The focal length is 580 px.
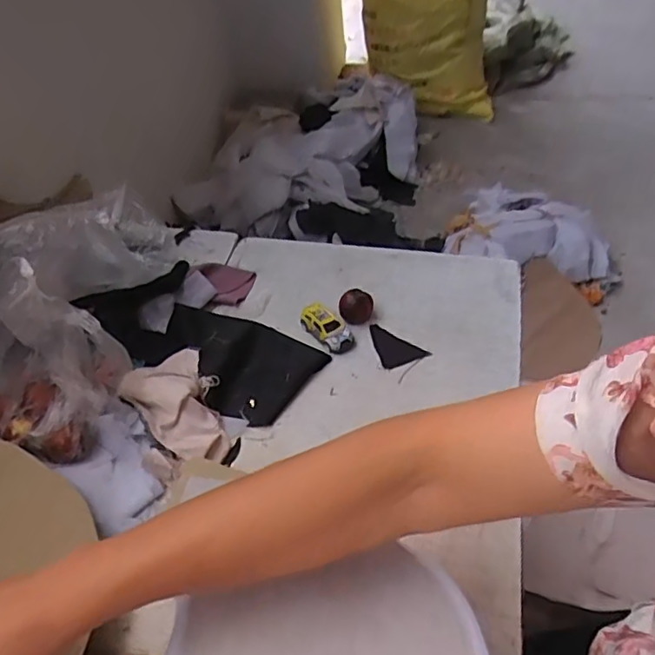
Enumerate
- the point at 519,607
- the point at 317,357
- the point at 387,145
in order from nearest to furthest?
the point at 519,607, the point at 317,357, the point at 387,145

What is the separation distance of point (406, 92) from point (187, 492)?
1.368m

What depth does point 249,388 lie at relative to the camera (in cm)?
55.4

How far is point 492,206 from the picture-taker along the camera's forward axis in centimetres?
124.9

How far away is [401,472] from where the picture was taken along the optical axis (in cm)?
31.1

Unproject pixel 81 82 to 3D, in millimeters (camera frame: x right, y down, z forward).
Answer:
(-578, -574, 1368)

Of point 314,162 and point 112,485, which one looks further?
point 314,162

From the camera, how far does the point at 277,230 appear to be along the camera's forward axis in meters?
1.319

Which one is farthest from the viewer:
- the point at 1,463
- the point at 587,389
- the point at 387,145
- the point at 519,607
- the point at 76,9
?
the point at 387,145

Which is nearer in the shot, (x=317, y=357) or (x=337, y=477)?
(x=337, y=477)

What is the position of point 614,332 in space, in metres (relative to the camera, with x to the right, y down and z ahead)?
(0.583, 0.010, 1.185)

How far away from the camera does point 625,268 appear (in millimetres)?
1186

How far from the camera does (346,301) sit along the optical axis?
60.2 centimetres

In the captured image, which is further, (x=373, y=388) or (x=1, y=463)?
(x=373, y=388)

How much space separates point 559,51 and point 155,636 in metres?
2.175

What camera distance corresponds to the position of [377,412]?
538 millimetres

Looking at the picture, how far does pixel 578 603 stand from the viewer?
765mm

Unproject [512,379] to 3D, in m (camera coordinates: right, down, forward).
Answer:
(0.176, 0.049, 0.554)

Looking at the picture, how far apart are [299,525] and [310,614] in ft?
0.216

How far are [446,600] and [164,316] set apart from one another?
0.410 meters

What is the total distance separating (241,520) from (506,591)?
22.0cm

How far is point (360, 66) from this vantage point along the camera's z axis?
1.969 meters

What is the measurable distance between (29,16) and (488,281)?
1226mm
